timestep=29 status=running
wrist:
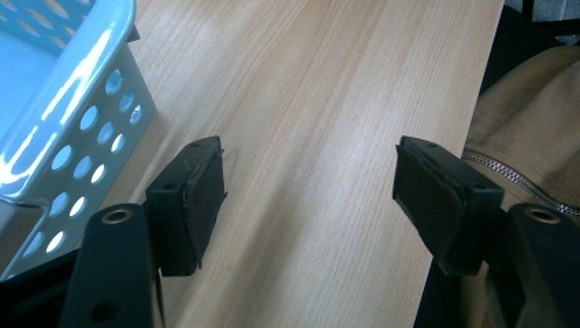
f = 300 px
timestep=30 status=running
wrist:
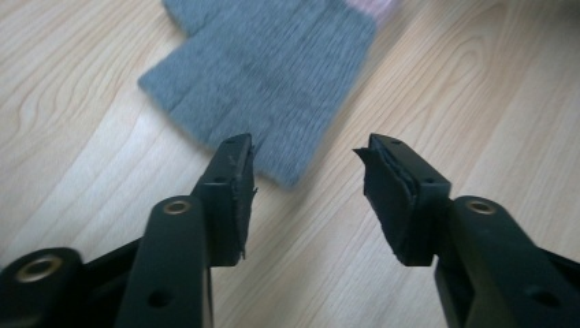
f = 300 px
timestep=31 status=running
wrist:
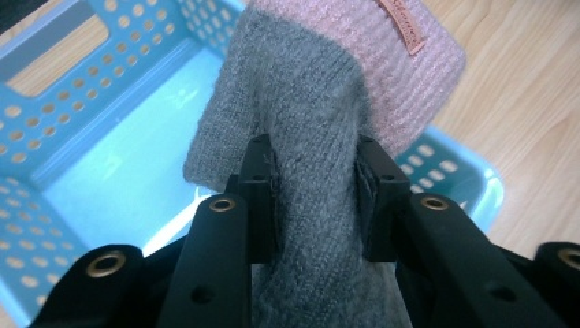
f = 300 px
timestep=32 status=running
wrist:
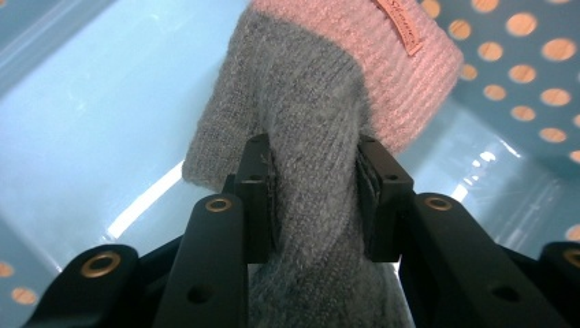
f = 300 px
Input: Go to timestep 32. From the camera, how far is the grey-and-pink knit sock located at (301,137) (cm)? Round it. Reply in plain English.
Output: The camera is 9 centimetres from the grey-and-pink knit sock located at (301,137).
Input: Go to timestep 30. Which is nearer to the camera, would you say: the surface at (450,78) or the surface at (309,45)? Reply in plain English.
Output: It looks like the surface at (309,45) is nearer.
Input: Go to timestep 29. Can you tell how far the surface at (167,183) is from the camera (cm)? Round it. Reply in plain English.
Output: It's roughly 7 centimetres from the lens.
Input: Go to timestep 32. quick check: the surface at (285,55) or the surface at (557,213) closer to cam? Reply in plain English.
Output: The surface at (285,55).
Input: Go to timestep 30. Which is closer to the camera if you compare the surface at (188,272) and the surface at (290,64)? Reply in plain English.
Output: The surface at (188,272) sits closer.
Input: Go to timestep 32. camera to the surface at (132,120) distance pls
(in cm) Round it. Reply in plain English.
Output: Maybe 16 centimetres.
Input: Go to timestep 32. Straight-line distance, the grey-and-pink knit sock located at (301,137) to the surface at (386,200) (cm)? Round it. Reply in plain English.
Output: It's about 3 centimetres.
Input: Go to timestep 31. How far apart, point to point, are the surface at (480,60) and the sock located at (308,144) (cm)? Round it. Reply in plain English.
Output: Estimated: 27 centimetres.
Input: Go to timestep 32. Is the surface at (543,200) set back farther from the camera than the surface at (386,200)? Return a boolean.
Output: true
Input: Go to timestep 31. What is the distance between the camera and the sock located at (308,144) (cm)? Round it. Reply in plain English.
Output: About 8 centimetres.
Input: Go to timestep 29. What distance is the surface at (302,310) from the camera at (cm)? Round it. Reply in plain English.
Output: Estimated at 15 centimetres.
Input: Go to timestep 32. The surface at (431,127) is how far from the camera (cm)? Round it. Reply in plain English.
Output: I'd estimate 16 centimetres.
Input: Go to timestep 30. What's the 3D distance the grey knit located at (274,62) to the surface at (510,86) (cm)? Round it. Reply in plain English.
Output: About 15 centimetres.
